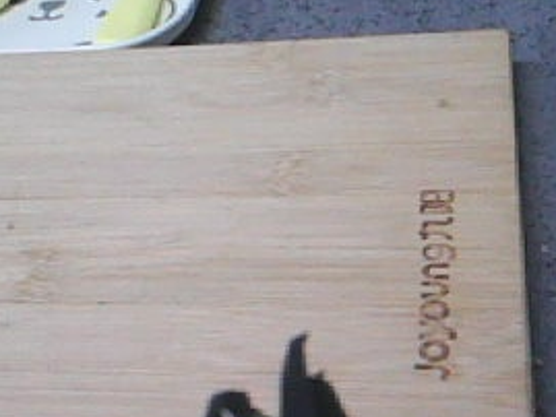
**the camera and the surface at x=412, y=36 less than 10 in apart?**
Nope.

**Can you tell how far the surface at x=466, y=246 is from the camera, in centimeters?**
About 29.0 cm.

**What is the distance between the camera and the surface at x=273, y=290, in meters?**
About 0.288 m.

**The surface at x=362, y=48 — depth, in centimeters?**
About 36.6 cm.

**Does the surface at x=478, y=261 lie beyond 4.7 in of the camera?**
Yep.

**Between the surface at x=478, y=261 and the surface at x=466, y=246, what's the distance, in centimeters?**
About 0.6 cm.

